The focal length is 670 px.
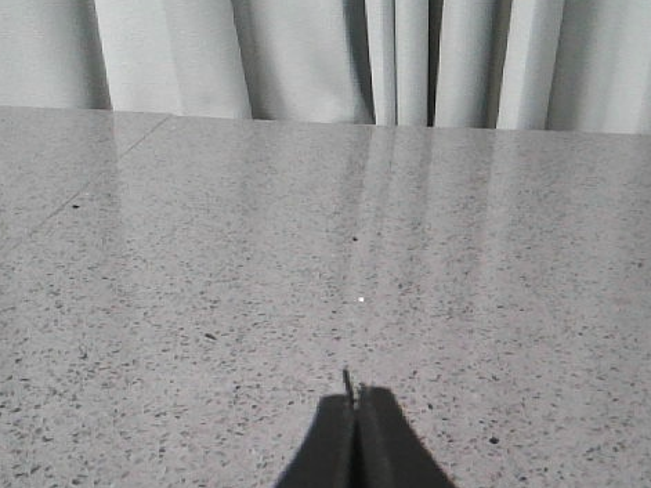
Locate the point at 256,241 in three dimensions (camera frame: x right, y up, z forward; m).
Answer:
(-0.039, 0.001, 0.380)

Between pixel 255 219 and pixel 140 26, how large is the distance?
0.29 m

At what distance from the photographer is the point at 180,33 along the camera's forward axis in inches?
23.87

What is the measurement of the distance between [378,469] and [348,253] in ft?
0.92

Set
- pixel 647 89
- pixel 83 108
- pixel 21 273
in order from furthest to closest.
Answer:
pixel 83 108, pixel 647 89, pixel 21 273

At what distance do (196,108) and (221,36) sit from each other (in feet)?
0.23

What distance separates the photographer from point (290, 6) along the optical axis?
62.8cm

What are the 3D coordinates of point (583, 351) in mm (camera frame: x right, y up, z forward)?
(109, -45, 281)

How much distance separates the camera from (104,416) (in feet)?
0.81

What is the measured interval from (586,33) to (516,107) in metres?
0.09

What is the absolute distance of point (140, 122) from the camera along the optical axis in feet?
1.96

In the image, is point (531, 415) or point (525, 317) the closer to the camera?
point (531, 415)

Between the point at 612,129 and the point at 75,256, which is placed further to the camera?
the point at 612,129

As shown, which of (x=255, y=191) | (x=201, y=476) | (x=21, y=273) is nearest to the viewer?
(x=201, y=476)

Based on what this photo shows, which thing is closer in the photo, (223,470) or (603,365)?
(223,470)

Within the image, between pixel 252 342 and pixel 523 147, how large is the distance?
1.137 feet

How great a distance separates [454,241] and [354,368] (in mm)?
137

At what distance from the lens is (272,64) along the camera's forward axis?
0.65 metres

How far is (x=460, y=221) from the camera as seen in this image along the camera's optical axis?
1.334ft

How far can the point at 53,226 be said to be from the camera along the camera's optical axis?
396 millimetres

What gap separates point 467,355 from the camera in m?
0.28

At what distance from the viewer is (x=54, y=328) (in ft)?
0.98

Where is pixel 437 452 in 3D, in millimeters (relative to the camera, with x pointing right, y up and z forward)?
(38, -71, 228)
